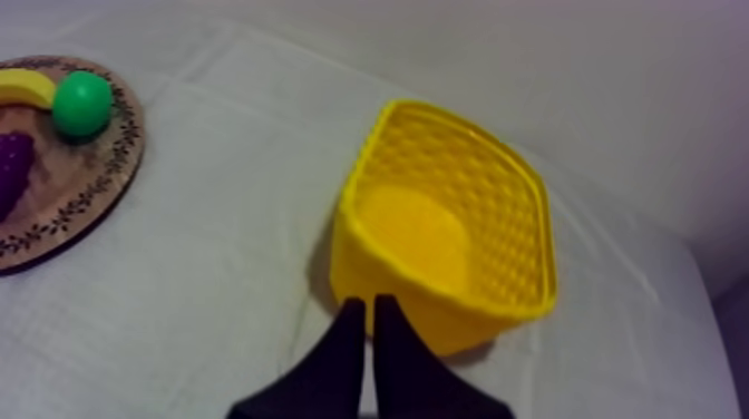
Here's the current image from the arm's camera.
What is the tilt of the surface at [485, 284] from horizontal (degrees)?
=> roughly 69°
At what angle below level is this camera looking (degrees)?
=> roughly 43°
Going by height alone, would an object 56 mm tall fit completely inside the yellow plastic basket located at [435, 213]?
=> yes
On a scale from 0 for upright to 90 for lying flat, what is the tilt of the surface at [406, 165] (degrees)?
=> roughly 7°
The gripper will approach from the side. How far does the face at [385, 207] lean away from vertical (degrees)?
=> roughly 87°
